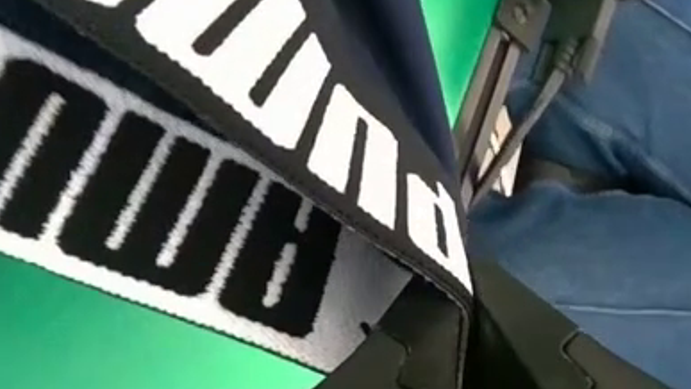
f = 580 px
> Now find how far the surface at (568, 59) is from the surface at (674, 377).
~15.1 in.
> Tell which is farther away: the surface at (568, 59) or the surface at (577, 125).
The surface at (577, 125).
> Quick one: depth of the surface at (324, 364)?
~3.7 in.
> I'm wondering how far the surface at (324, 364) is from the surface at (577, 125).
~18.4 in.
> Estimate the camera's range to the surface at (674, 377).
~18.2 in.
